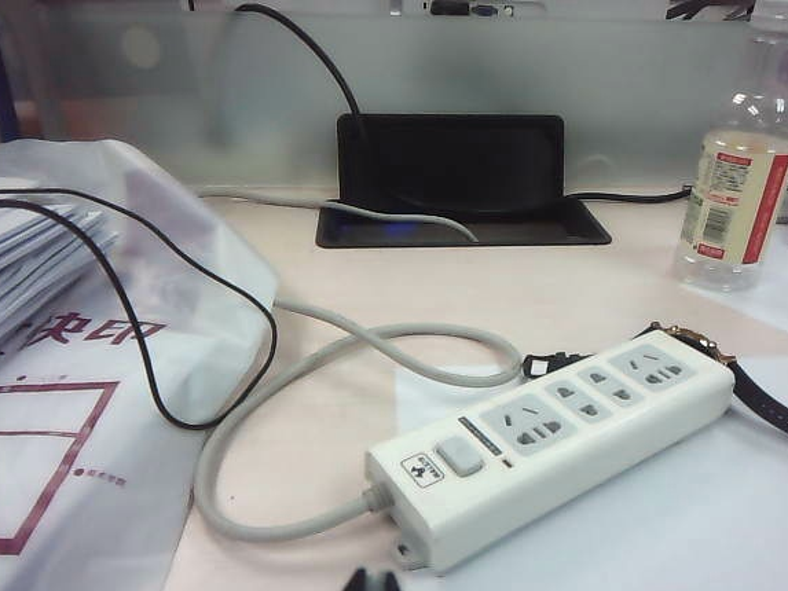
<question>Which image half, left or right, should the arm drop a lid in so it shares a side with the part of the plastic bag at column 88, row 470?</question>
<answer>Left</answer>
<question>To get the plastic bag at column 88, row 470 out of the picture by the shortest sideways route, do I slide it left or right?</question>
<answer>Left</answer>
